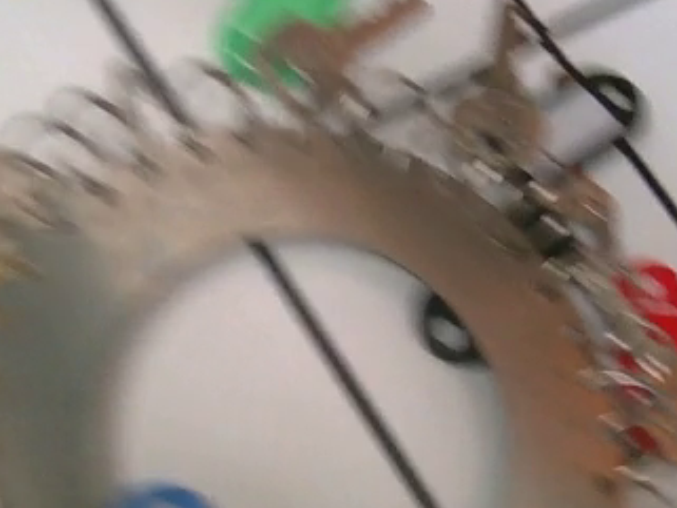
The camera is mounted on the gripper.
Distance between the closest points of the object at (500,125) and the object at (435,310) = 4 centimeters
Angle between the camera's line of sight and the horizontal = 62°
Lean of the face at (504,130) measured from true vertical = 83°
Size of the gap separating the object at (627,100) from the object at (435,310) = 8 centimeters
